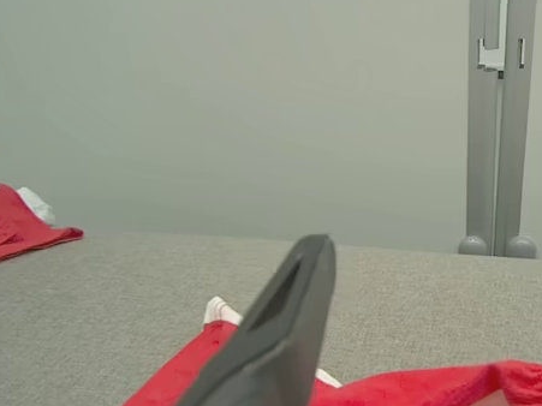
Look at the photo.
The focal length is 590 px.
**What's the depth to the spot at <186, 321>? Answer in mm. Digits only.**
421

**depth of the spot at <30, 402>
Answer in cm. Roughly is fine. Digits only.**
37

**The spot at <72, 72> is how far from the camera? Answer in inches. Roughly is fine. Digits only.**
36

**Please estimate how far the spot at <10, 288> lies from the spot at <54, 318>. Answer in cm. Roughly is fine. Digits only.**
7

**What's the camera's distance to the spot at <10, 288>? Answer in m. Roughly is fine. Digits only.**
0.50

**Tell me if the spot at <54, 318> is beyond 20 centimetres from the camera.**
Yes.

